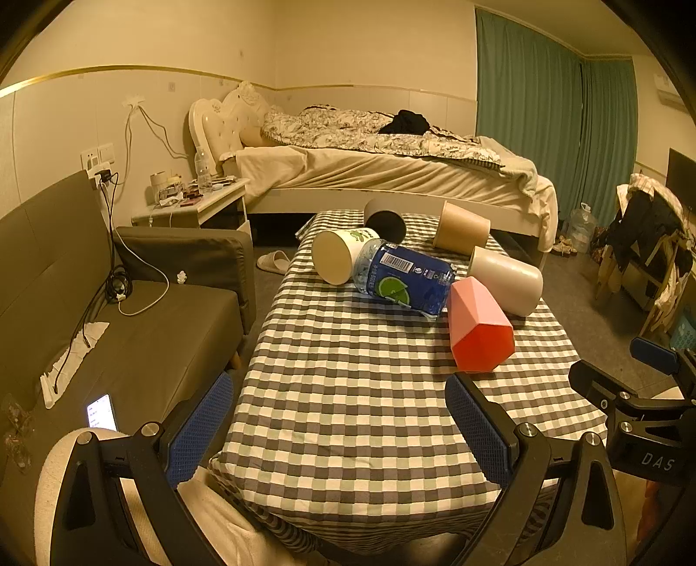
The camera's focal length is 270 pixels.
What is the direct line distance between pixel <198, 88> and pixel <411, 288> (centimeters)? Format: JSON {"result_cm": 167.4}
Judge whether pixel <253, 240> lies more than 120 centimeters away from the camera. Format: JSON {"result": true}
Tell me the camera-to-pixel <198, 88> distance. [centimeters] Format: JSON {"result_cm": 103.2}
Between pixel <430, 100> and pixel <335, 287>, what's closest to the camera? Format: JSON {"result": "pixel <335, 287>"}
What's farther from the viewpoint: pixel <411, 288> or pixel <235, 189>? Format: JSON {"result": "pixel <235, 189>"}
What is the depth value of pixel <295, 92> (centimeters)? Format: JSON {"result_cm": 212.5}
